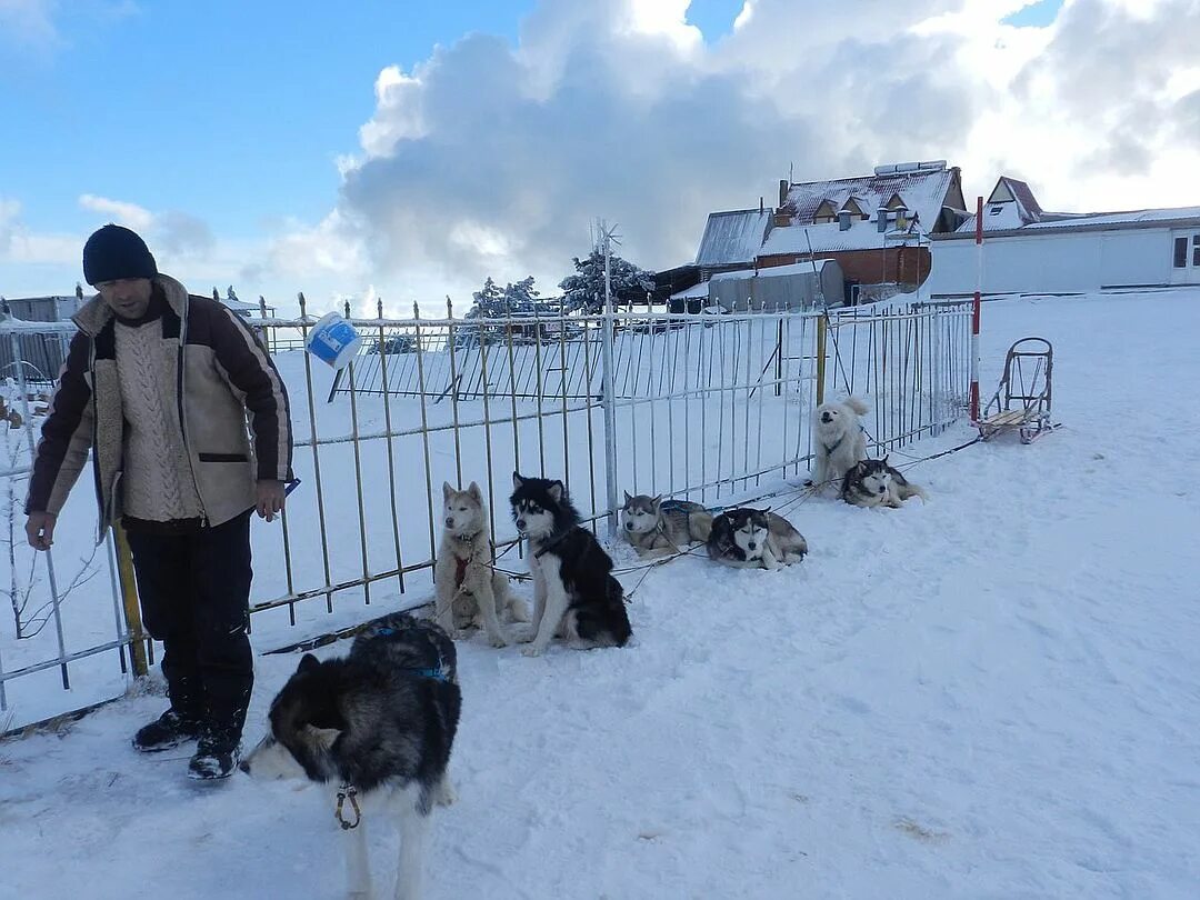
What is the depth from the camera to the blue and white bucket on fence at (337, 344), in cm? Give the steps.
Edges: (313, 327), (356, 355)
Real span across the view ≈ 24.7 cm
Apparent span = √((356 − 313)² + (355 − 327)²) = 51 px
Focal length ≈ 780 px
Distance from the camera = focal length × real span / apparent span = 780 × 24.7 / 51 = 377.8 cm
